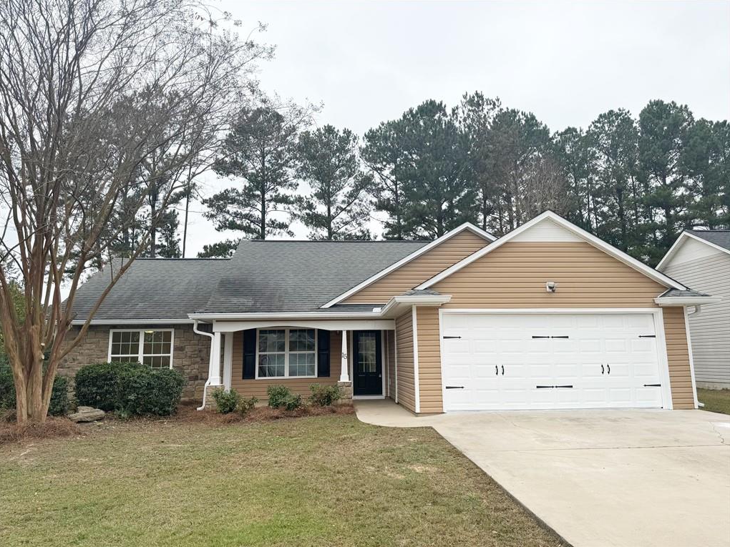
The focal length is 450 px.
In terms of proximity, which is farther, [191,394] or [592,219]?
[592,219]

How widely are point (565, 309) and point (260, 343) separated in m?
7.76

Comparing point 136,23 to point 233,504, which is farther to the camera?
point 136,23

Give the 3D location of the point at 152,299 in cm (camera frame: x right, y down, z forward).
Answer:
(-623, 75, 1324)

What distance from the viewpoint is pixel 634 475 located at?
4.87m

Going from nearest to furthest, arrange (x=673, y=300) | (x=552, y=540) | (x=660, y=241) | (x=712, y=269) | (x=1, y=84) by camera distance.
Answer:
(x=552, y=540)
(x=1, y=84)
(x=673, y=300)
(x=712, y=269)
(x=660, y=241)

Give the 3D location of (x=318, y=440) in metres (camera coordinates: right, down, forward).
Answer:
(-0.74, 2.65, 7.18)

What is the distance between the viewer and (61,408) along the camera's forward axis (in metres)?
9.07

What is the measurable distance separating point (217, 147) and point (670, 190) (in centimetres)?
2444

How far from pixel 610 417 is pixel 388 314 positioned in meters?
5.05

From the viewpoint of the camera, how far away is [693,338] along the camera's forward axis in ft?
52.7

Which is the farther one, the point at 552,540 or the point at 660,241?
the point at 660,241

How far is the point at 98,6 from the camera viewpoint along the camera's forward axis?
8.17 meters

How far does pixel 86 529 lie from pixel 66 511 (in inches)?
25.4

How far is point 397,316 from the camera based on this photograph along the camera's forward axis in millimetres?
11157

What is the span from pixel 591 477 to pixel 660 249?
23.4 m

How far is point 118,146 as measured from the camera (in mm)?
8771

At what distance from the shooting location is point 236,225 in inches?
1023

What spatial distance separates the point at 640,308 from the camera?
969 centimetres

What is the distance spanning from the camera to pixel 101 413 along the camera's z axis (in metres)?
9.39

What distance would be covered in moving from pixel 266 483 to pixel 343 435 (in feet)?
8.61

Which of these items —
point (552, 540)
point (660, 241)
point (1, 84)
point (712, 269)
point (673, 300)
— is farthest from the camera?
point (660, 241)

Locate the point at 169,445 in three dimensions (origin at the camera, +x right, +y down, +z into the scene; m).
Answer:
(-3.13, 2.74, 7.21)
